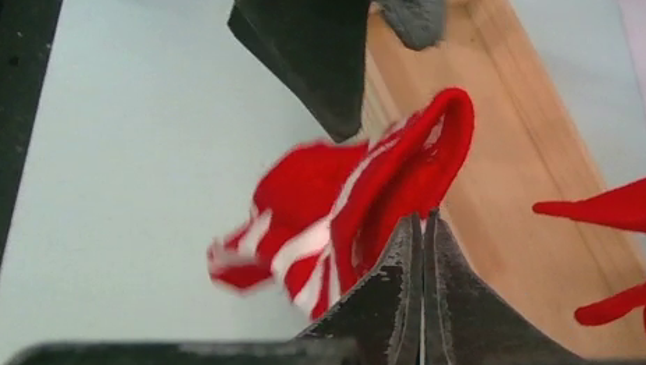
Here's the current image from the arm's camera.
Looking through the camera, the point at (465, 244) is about fifty-three centimetres away.
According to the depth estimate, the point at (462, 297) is nine centimetres from the camera.
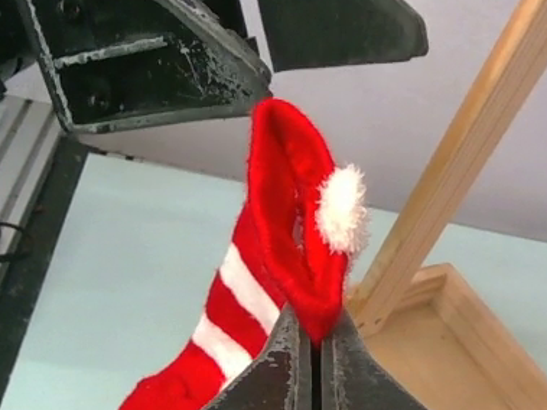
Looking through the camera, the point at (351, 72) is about seventy-two centimetres away.
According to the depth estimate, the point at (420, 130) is seventy-seven centimetres from the camera.
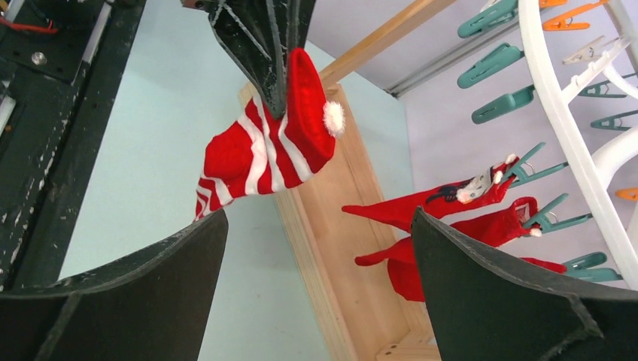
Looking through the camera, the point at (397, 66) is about ninety-four centimetres away.
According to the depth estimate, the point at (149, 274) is eight centimetres from the camera.
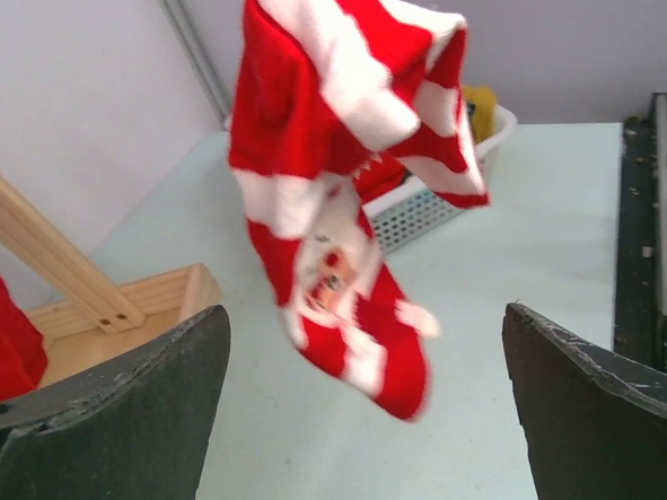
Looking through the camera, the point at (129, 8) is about seventy-seven centimetres away.
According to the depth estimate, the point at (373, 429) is forty-two centimetres from the camera.
